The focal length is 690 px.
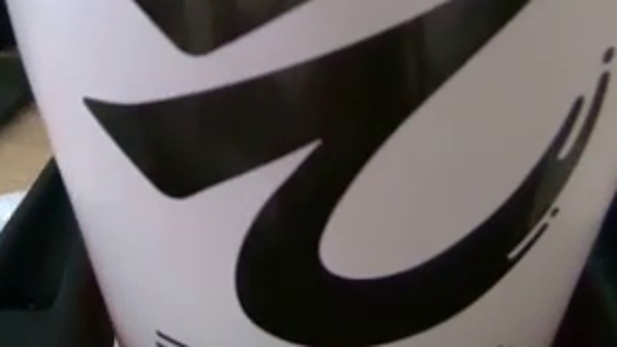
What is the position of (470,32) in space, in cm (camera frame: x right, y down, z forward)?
(1.2, -1.1, 5.3)

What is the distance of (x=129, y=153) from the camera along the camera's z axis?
0.205 ft

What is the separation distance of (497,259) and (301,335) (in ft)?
0.068

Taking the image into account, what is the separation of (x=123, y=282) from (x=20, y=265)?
0.72 inches

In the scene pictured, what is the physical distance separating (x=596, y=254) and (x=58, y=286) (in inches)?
2.71

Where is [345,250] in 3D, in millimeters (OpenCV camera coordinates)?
(3, 7, 65)

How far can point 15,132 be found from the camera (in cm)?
47.4

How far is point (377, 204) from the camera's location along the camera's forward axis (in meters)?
0.062

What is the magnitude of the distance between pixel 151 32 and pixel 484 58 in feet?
0.087

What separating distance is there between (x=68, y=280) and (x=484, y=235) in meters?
0.050

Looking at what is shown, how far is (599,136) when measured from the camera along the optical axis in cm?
6.4

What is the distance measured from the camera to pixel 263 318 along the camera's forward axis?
0.230 ft

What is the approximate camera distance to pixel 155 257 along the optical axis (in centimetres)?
7.0

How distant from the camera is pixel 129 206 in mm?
67

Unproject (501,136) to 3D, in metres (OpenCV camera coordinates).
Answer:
(0.016, -0.003, 0.060)

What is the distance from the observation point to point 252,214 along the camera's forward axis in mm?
63

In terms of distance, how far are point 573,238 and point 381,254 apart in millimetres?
21

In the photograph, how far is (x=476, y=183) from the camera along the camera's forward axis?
2.44 inches
